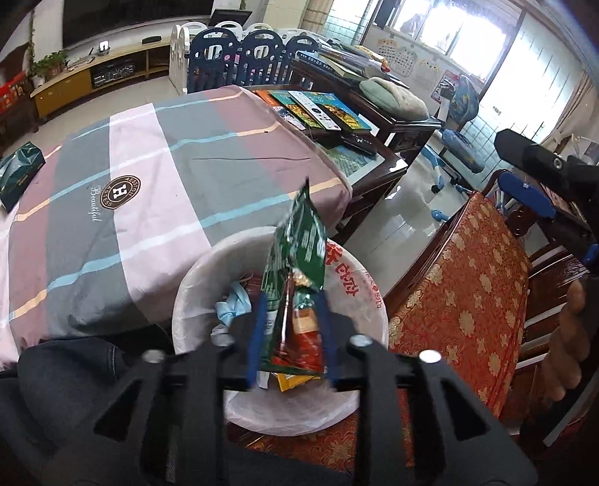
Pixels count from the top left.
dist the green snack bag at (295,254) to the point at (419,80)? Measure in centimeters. about 374.1cm
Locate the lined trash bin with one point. (195,298)
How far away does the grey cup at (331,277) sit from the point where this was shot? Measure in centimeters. not visible
